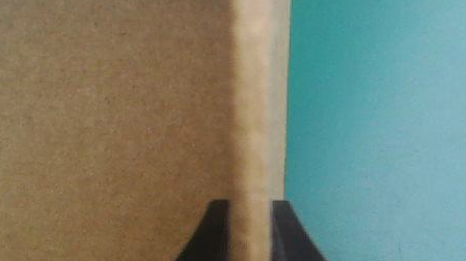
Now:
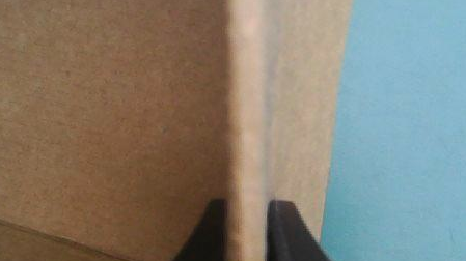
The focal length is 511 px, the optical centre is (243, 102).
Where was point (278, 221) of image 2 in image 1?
on the gripper
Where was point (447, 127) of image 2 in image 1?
[395, 184]
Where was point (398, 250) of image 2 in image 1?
[363, 253]
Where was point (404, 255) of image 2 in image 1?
[367, 256]
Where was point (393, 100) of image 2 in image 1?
[363, 167]
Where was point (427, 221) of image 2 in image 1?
[381, 237]
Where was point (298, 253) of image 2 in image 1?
on the gripper
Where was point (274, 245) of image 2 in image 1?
on the gripper
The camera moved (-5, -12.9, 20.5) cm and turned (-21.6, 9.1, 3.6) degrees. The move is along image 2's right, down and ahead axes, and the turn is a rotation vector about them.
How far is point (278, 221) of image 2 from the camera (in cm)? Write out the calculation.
Match in image 1: it moves with the camera, so can't triangulate
Depth by eye ≈ 10.5 cm
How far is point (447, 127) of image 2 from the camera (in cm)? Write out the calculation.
Match in image 1: (395, 184)
Lens distortion: small
With the camera's turn undone = (395, 184) rotated by (21.6, -9.1, -3.6) degrees = (309, -18)
Shift in y = -18 − 127 = -145 px
Pixels from centre = -18 − 102 = -120 px
Depth = (focal length × move down − pixels from centre × move ahead) / shift = (511 × (-12.9) − (-120) × 20.5) / (-145) = (-6591.9 − (-2460)) / (-145) = -4131.9 / (-145) = 28.5 cm
